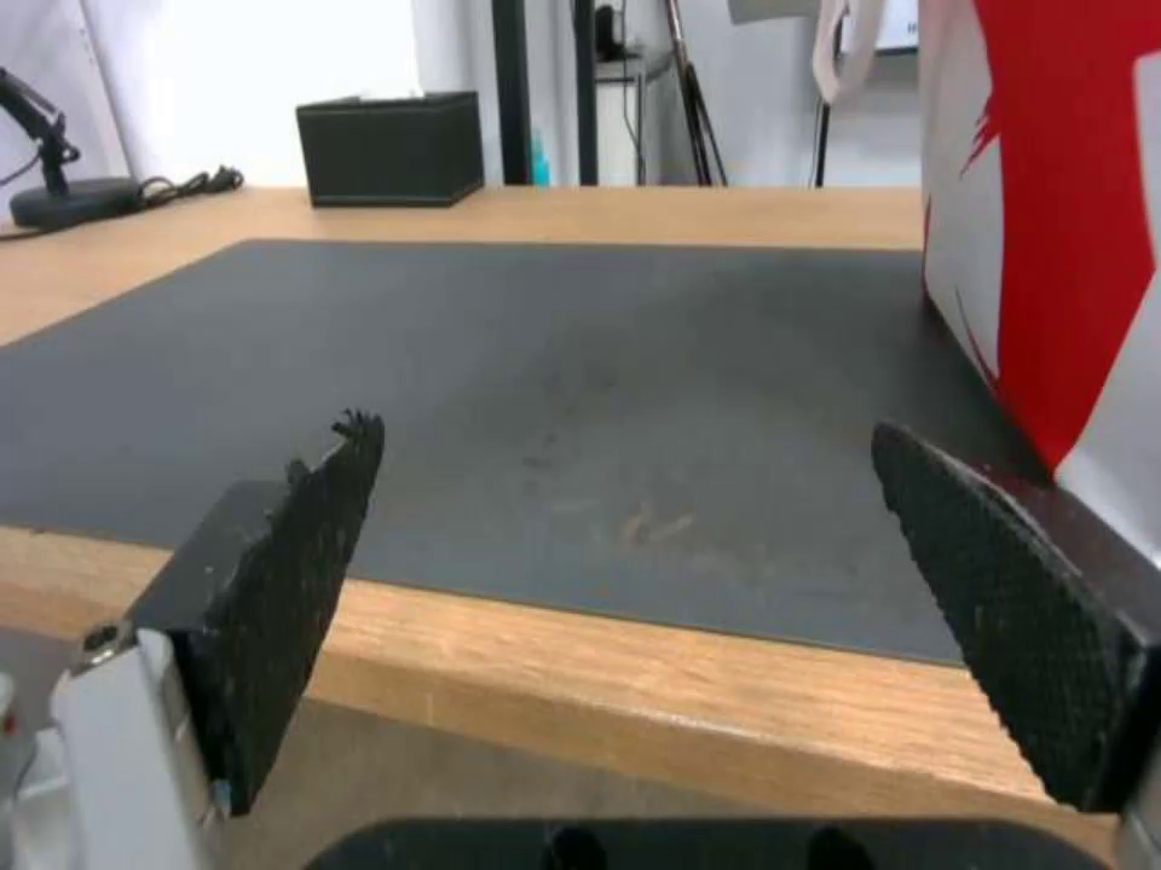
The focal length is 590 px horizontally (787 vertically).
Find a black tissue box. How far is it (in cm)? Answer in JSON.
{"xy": [373, 152], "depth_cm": 73.6}
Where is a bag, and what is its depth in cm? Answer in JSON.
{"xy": [1038, 88], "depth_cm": 20.9}
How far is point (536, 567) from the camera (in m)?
0.241
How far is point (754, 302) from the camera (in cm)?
44.0
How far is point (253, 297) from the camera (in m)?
0.508
